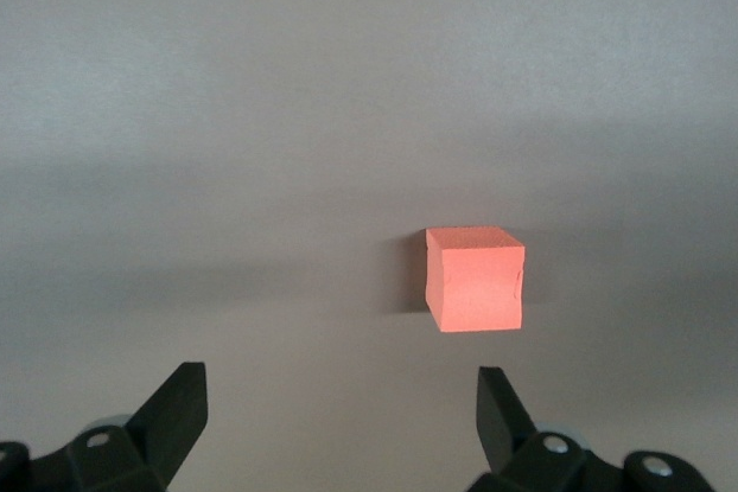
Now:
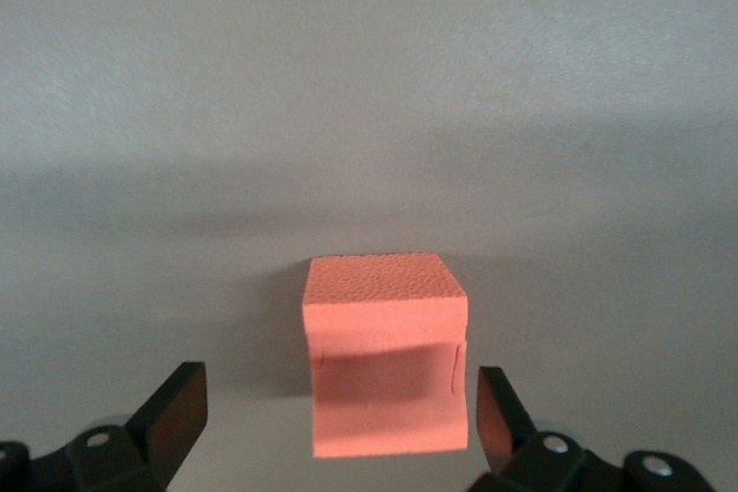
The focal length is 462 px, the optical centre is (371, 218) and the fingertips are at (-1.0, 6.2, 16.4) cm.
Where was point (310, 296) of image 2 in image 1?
[441, 247]
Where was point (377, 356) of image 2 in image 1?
[477, 278]
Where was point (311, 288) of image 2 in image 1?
[439, 243]
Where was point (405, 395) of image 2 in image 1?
[490, 299]
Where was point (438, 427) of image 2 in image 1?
[506, 316]
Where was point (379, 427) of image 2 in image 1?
[477, 315]
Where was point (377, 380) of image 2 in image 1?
[476, 291]
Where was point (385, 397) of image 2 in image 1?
[480, 300]
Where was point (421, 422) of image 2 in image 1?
[498, 313]
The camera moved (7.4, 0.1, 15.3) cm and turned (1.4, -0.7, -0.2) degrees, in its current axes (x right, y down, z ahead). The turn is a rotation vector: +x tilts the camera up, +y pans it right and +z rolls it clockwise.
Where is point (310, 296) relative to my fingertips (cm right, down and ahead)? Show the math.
Same point in image 1: (441, 247)
Lens distortion: small
Corrected for the turn = (441, 247) rotated by (-1.4, 0.7, 0.2) degrees = (447, 259)
Shift in x = 447 - 310 = 137 px
Pixels from centre = 447 - 371 = 76 px
Depth = (focal length * move right - pixels from centre * move ahead) / shift = (462 * 7.4 - 76 * 15.3) / 137 = (3418.8 - 1162.8) / 137 = 2256 / 137 = 16.5 cm
Right of the camera = (x - centre x) * depth / focal length = (310 - 371) * 16.5 / 462 = -2.2 cm
Down from the camera = (y - centre y) * depth / focal length = (296 - 218) * 16.5 / 462 = 2.8 cm
Offset = (right, down, depth) - fingertips = (-2.2, 2.8, 16.5) - (-1.0, 6.2, 16.4) = (-1.2, -3.4, 0.1) cm
Would the fingertips close on that exact spot? no
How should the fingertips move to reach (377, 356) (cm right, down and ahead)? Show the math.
Same point in image 1: (477, 278)
Lens distortion: small
Corrected for the turn = (477, 278) rotated by (-1.4, 0.7, 0.2) degrees = (483, 290)
Shift in x = 483 - 377 = 106 px
Pixels from centre = 483 - 371 = 112 px
Depth = (focal length * move right - pixels from centre * move ahead) / shift = (462 * 7.4 - 112 * 15.3) / 106 = (3418.8 - 1713.6) / 106 = 1705.2 / 106 = 16.1 cm
Right of the camera = (x - centre x) * depth / focal length = (377 - 371) * 16.1 / 462 = 0.2 cm
Down from the camera = (y - centre y) * depth / focal length = (356 - 218) * 16.1 / 462 = 4.8 cm
Offset = (right, down, depth) - fingertips = (0.2, 4.8, 16.1) - (-1.0, 6.2, 16.4) = (1.2, -1.4, -0.3) cm
Would the fingertips close on that exact spot? maybe
